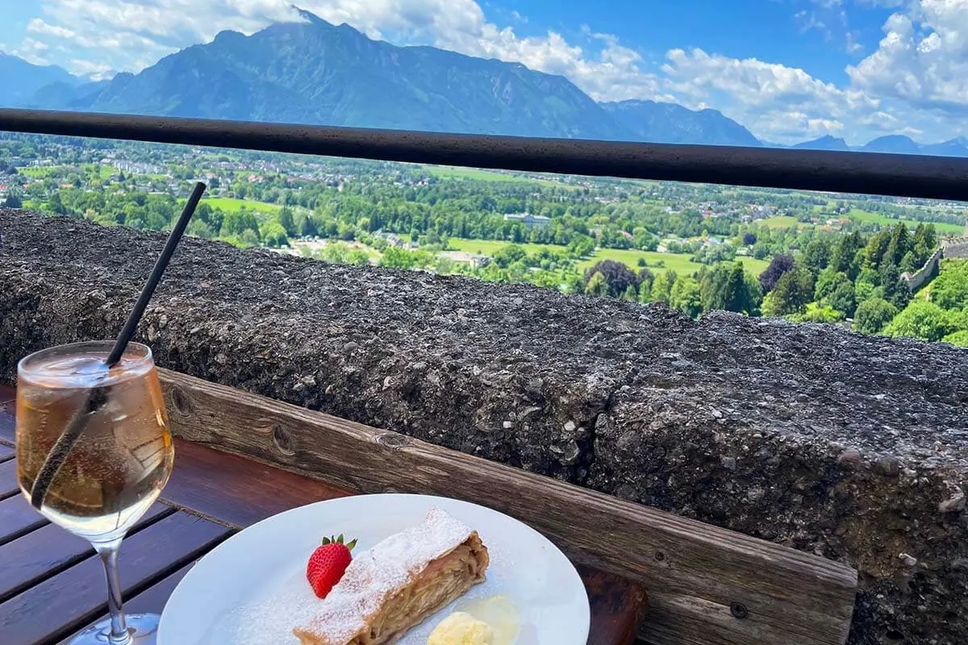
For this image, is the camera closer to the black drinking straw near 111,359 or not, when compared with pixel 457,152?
yes
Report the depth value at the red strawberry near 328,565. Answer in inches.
approximately 23.0 in
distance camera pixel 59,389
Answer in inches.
approximately 19.8 in
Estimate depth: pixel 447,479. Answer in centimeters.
approximately 70.1 cm
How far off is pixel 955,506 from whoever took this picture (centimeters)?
approximately 59.6 cm
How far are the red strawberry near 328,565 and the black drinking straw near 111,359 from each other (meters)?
approximately 0.175 m
